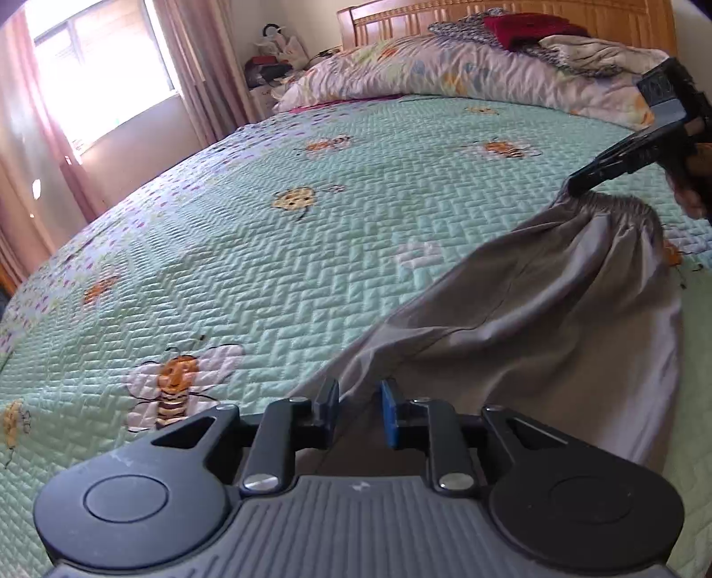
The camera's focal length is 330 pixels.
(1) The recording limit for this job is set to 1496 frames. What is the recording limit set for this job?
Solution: The recording limit is set to 1496 frames.
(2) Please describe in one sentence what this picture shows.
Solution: A black gripper in the foreground faces a grey garment with an elasticated waist on a bed with a green quilted cover, while another black gripping device holds the garment at the upper right.
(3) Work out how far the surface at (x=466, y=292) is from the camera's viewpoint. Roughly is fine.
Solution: Around 22 centimeters.
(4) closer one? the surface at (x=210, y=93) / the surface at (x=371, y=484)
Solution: The surface at (x=371, y=484).
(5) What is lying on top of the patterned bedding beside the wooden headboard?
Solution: A pile of folded fabrics, including a dark red one, is lying on top of the patterned bedding.
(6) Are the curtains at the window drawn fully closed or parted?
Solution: The curtains are parted, leaving the bright window visible.
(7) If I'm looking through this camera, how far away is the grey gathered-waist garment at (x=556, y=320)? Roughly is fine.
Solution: Around 19 centimeters.
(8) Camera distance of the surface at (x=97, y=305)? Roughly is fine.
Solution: Around 44 centimeters.
